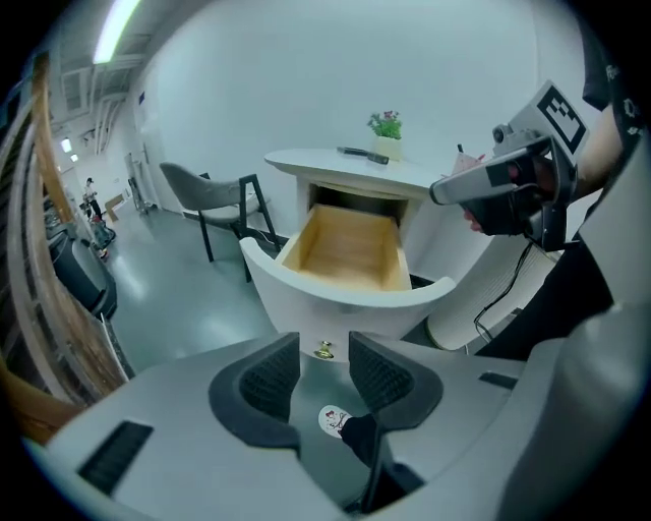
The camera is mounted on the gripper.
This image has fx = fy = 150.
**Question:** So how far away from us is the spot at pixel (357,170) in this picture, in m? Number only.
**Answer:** 0.226

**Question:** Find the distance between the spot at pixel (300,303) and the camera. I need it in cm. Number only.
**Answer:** 14.7

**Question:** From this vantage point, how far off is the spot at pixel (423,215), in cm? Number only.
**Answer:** 76.3

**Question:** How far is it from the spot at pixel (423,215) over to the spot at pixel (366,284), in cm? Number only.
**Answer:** 67.9

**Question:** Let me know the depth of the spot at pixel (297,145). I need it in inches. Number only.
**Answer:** 31.1

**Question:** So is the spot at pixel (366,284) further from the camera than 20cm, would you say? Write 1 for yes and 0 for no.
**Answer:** 1

